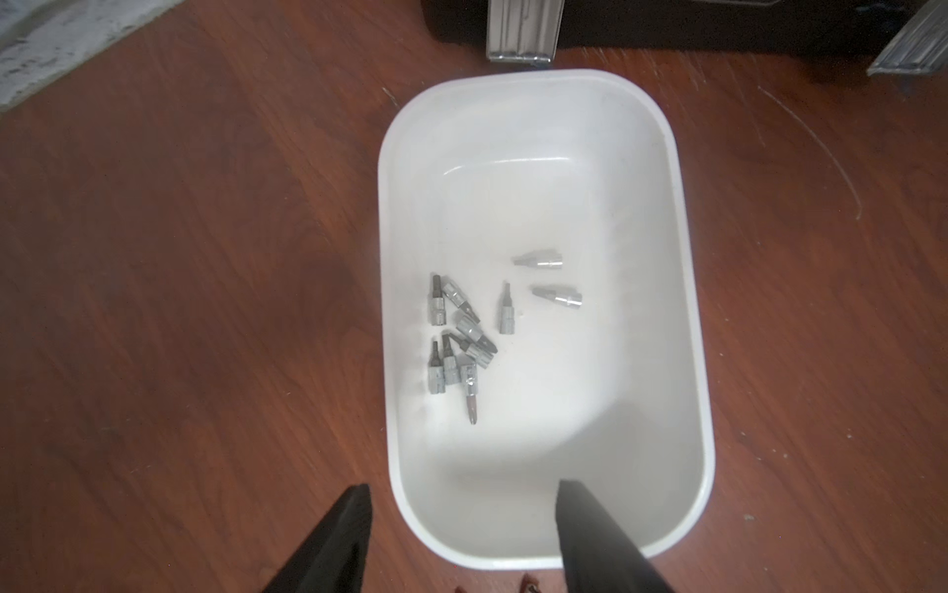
Prompt: Report the distance the box at x=687, y=307 lies ahead of the fingertips along the gripper's heading. (in centimetres) Answer in JSON.
Response: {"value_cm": 11.1}

Prompt: Estimate how far the box at x=687, y=307 sits to the left or right of the gripper tips. (in centimetres) Answer in JSON. Use signs: + is left.
Response: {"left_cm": -12.9}

